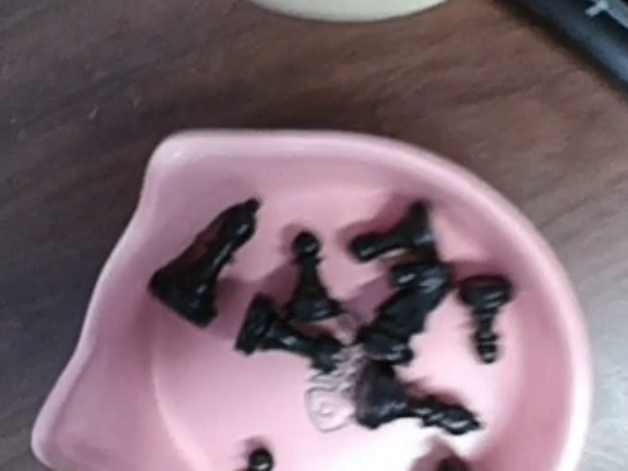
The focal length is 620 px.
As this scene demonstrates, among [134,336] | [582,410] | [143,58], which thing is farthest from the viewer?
[143,58]

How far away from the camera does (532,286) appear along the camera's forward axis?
14.8cm

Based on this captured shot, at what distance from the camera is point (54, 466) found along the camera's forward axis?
129 millimetres

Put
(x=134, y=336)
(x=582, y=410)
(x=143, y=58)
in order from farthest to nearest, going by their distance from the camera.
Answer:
(x=143, y=58), (x=134, y=336), (x=582, y=410)

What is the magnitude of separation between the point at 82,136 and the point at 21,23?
0.160 ft

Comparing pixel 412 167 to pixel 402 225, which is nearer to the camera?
pixel 412 167

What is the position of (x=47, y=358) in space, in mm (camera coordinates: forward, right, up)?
(193, -90, -40)

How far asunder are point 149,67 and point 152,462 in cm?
11.7

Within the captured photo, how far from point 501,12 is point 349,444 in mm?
138

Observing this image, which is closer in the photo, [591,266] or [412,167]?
[412,167]

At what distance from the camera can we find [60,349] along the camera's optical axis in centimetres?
19.3

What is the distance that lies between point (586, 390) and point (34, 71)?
0.632ft

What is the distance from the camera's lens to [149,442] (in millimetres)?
166

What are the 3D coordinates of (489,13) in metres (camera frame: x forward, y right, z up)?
(0.177, 0.052, 0.068)

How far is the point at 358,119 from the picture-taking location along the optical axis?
18.2 cm

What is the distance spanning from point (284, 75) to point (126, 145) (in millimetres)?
54

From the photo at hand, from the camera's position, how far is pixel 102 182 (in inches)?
7.47

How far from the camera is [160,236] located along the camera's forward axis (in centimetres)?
15.5

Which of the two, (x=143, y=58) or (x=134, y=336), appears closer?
(x=134, y=336)

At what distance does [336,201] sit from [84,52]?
97mm

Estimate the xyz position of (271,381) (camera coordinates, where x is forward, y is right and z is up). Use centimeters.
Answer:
(17.6, -1.3, -4.1)

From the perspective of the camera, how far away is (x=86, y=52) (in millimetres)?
190

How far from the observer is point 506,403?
0.553 feet
